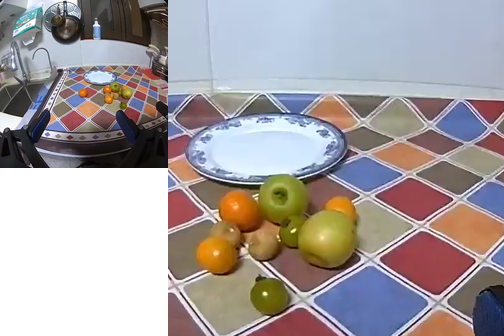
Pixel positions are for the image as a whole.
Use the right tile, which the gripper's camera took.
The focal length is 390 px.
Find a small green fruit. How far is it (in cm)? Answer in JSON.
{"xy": [270, 296], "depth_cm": 28.1}
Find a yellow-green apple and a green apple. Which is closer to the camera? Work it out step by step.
Yellow-green apple: pixel (326, 237), depth ≈ 31.8 cm
Green apple: pixel (282, 197), depth ≈ 37.4 cm
Depths: 31.8 < 37.4
Answer: yellow-green apple
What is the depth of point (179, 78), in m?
0.647
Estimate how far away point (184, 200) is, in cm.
42.8
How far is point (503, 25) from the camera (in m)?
0.582
